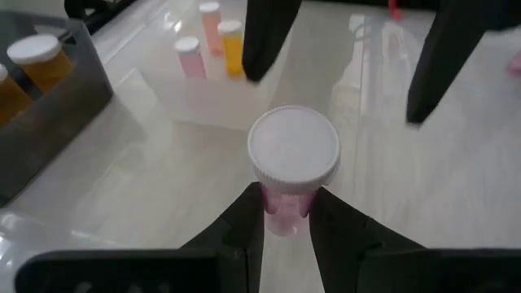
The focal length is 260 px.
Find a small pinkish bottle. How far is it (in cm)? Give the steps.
Location: (291, 166)
Endpoints: (257, 178), (339, 156)
Apparent span = √((339 − 257)² + (178 − 156)²) = 85 px
True span ≈ 2.4 cm
Depth = focal length × true span ÷ apparent span = 260 × 2.4 ÷ 85 = 7.3 cm
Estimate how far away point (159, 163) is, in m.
0.258
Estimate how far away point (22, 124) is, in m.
0.226
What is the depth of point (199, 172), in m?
0.249
